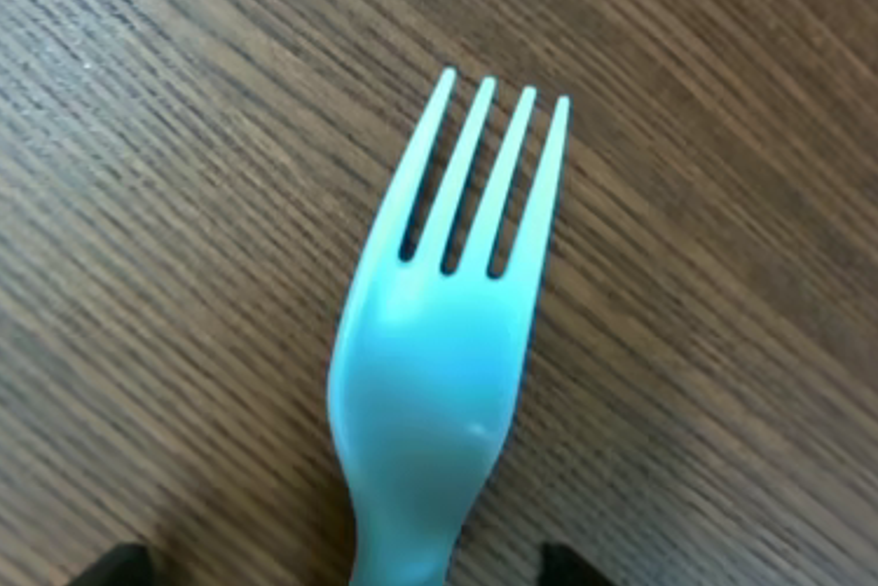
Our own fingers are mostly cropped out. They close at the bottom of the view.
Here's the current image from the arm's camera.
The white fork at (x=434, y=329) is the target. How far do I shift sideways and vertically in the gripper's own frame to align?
Right: 1.2cm, up: 2.5cm
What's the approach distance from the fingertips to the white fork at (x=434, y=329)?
2.0cm
